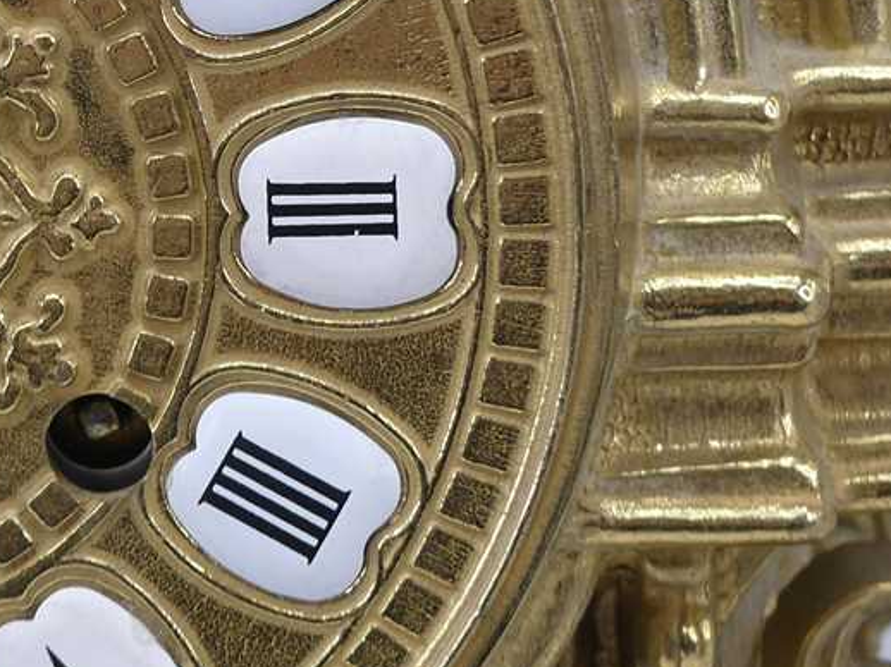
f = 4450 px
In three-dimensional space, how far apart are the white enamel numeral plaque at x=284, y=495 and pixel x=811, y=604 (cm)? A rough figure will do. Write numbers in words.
five centimetres
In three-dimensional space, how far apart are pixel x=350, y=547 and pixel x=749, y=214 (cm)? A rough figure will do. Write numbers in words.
four centimetres
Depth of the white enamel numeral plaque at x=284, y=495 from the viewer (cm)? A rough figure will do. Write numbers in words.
thirty-seven centimetres
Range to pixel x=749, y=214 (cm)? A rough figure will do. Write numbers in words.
thirty-seven centimetres
